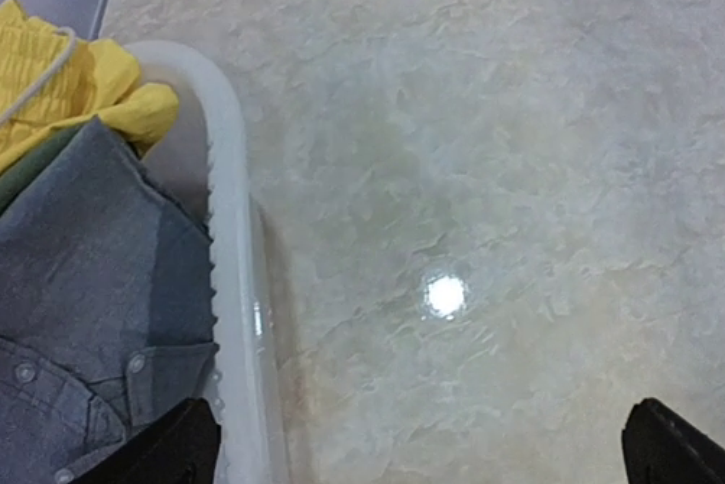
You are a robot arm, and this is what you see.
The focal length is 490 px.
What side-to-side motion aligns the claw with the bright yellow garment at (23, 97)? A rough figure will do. Maybe 197 millimetres left.
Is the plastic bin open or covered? Open at the top.
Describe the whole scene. On the left, a white plastic bin holds a bluish-grey buttoned garment and a bright yellow gathered one with a white cord. The rest of the view is a glossy, pale marbled surface with a bright light reflection. Two black gripper tips show along the bottom.
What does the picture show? A white plastic bin holding clothes sits on a shiny, marble-patterned surface, with dark gripper tips at the lower edge.
